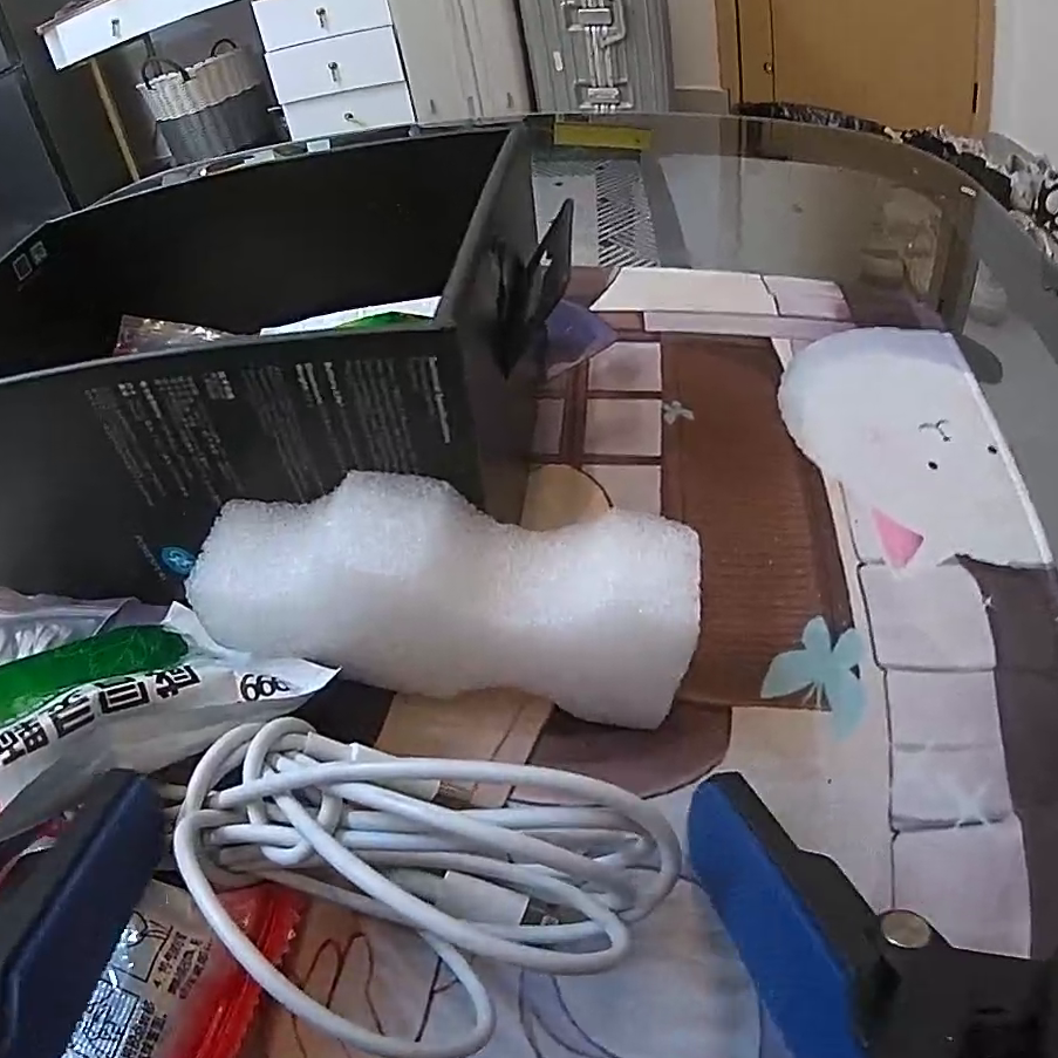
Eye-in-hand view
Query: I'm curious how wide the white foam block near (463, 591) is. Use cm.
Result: 4 cm
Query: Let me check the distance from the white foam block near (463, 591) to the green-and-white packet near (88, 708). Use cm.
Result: 7 cm
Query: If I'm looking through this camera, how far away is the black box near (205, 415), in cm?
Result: 12 cm
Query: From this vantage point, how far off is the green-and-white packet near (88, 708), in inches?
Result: 4 in
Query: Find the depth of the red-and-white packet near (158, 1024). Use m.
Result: 0.09 m
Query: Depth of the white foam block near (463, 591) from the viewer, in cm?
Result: 12 cm
